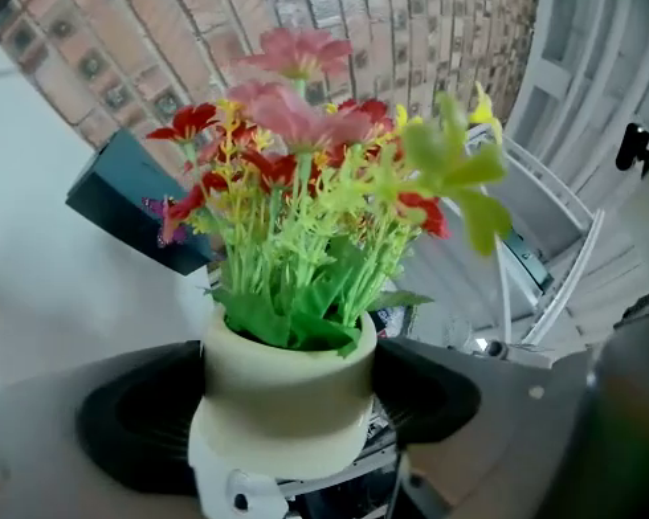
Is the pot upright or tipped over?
Upright

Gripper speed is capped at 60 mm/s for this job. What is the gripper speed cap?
60 mm/s

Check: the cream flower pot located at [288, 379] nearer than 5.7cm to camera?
no

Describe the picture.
A gripper with black fingertips holds a cream pot of red, pink and yellow flowers, with a brick-patterned surface, a dark blue box and white furniture behind it.

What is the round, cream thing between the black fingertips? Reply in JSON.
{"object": "flower pot"}

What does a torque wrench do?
It tightens a fastener to a chosen torque.

